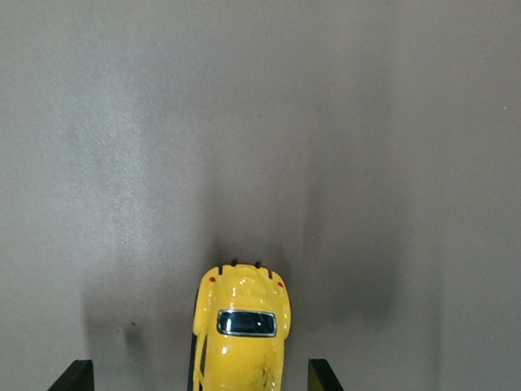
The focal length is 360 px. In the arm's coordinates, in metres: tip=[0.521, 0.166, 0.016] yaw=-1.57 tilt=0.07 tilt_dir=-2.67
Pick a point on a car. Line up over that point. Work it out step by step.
Car: at (241, 374)
Going straight down, the gripper lands at: (201, 366)
Error right in the picture ≈ 0.017 m
Error up in the picture ≈ 0.005 m (as if seen from straight overhead; perspective puts the point's pixel below the landing spot)
Picture right, in the arm's axes = (cos(yaw), sin(yaw)) = (cos(-1.57), sin(-1.57)) = (0.001, -1.000)
Picture up, in the arm's axes = (-sin(yaw), cos(yaw)) = (1.000, 0.001)
Move = error right · picture right + error up · picture up = 0.017 · (0.001, -1.000) + 0.005 · (1.000, 0.001) = (0.005, -0.017) m
Target = tip + move = (0.521, 0.166) + (0.005, -0.017) = (0.526, 0.149) m
Distance to move = √(0.005² + (-0.017)²) = 0.018 m
Already lined up (within 0.02 m)? 0.018 < 0.02, so yes
